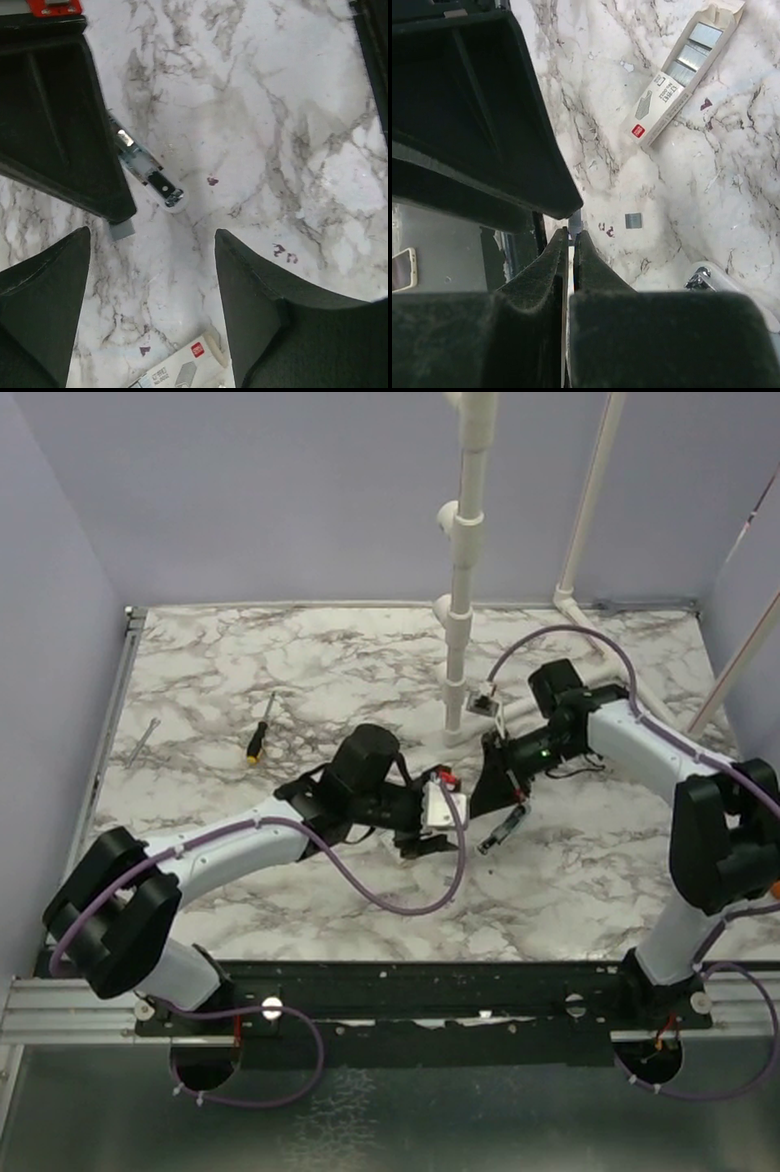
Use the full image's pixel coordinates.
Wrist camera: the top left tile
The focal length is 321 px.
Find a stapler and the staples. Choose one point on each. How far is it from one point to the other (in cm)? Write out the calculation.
Stapler: at (152, 177), depth ≈ 27.9 cm
Staples: at (122, 231), depth ≈ 15.6 cm
Gap across the image ≈ 3.5 cm
Depth gap = 27.9 - 15.6 = 12.3 cm
Distance = √(gap across the image² + depth gap²) = √(3.5² + 12.3²) = 12.8 cm
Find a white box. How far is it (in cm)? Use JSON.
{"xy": [183, 372], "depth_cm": 23.0}
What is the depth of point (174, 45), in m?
0.326
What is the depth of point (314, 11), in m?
0.296
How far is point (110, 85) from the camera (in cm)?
33.4
